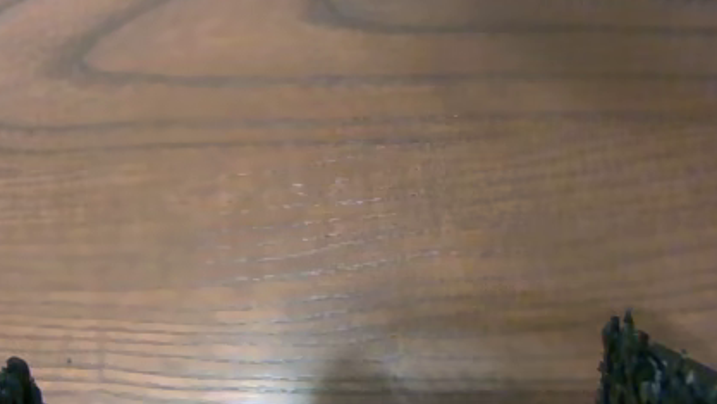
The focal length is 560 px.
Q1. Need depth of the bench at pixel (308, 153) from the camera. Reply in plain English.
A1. 25.6 centimetres, roughly.

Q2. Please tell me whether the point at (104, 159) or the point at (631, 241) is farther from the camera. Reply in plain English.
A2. The point at (104, 159) is deeper.

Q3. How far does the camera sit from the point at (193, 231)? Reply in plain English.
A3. Estimated at 26.1 centimetres.

